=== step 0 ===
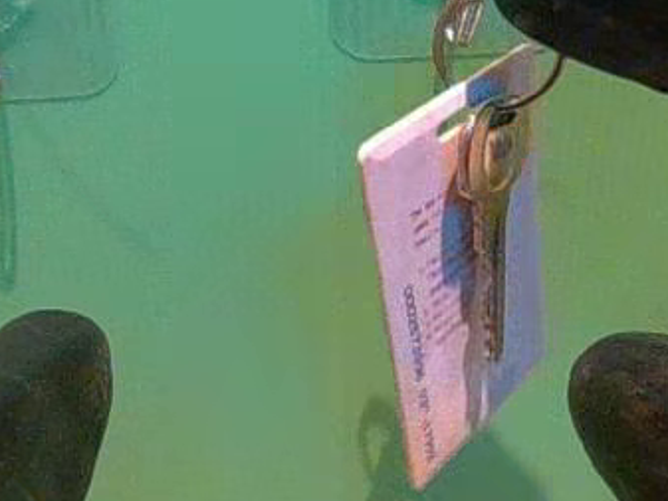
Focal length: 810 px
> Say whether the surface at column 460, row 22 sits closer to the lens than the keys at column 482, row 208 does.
nope
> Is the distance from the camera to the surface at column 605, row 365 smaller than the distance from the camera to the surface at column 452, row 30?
yep
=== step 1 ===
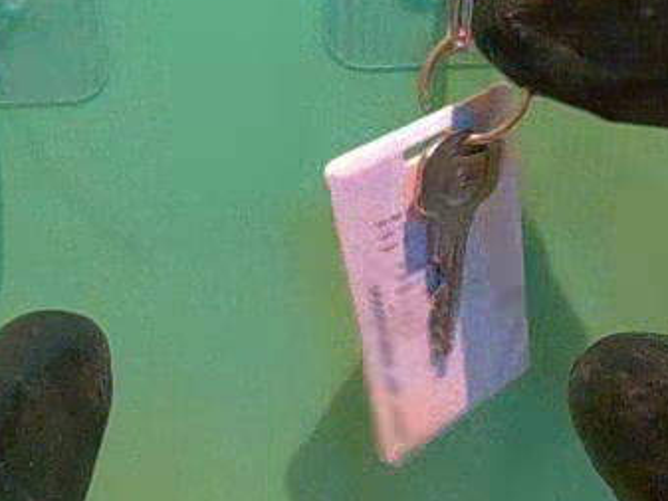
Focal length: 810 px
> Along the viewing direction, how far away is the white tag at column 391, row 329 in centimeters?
18.3 cm
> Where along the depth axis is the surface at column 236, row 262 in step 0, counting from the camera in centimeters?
20.3 cm
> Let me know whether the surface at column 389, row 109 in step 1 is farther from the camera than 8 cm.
yep
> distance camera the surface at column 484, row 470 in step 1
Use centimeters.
23.5 cm
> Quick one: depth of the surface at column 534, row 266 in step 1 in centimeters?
20.8 cm
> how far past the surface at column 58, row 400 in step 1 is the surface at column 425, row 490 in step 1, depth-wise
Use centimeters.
15.5 cm
